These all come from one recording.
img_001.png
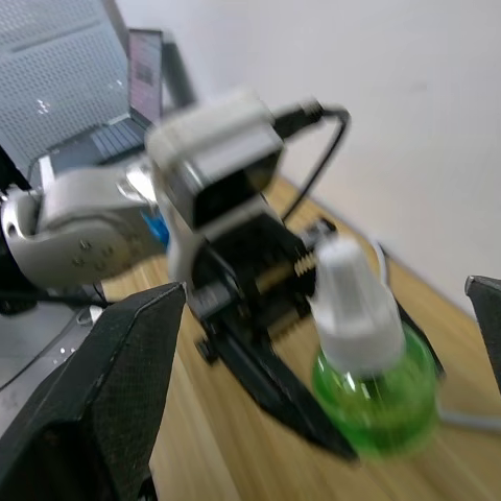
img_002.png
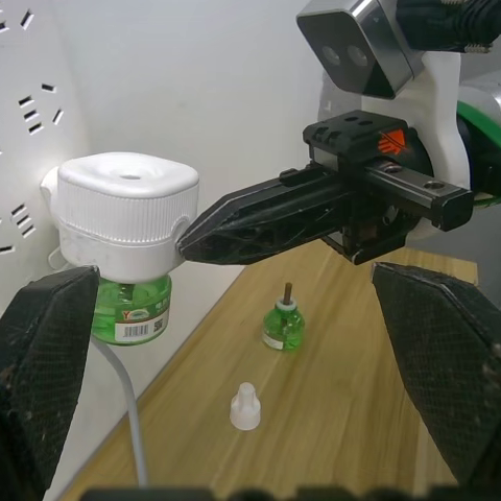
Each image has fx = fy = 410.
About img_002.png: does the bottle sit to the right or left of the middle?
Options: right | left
left
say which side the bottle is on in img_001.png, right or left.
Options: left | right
right
